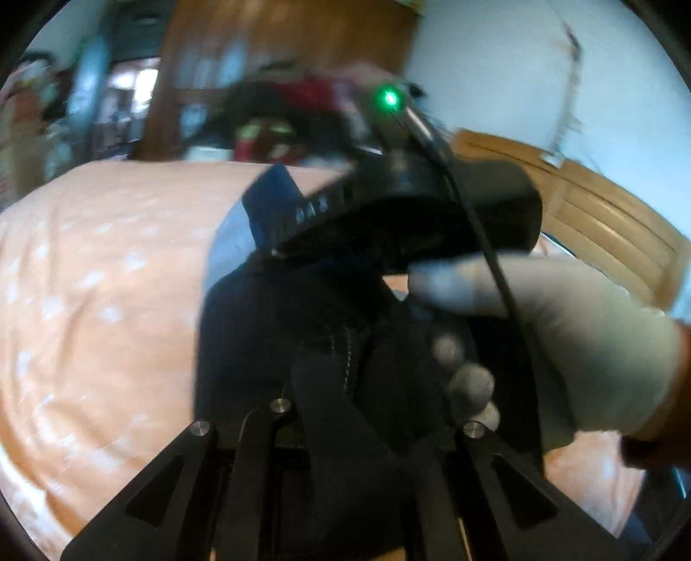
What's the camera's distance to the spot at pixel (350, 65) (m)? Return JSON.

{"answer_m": 1.46}

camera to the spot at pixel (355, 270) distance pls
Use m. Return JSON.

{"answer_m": 0.15}

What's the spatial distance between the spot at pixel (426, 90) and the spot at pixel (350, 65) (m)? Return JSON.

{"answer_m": 0.61}

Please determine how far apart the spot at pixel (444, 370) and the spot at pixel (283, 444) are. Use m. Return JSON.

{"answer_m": 0.08}

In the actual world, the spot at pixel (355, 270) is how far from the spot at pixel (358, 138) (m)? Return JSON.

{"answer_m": 1.42}

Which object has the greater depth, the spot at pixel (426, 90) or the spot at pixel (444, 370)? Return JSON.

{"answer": "spot at pixel (426, 90)"}

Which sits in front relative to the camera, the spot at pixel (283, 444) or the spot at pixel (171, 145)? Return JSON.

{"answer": "spot at pixel (283, 444)"}

